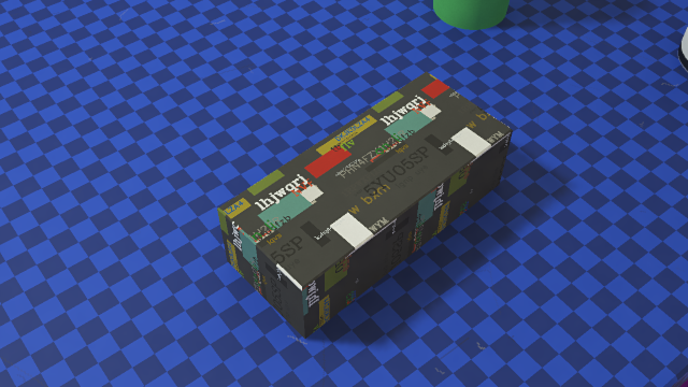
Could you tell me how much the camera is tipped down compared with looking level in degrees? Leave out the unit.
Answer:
50
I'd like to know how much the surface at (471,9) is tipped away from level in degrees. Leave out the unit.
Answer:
87
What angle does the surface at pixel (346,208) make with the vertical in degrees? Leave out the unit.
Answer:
90
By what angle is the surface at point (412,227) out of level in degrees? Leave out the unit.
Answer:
90
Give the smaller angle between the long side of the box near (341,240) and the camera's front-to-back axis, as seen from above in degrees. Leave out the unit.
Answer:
47
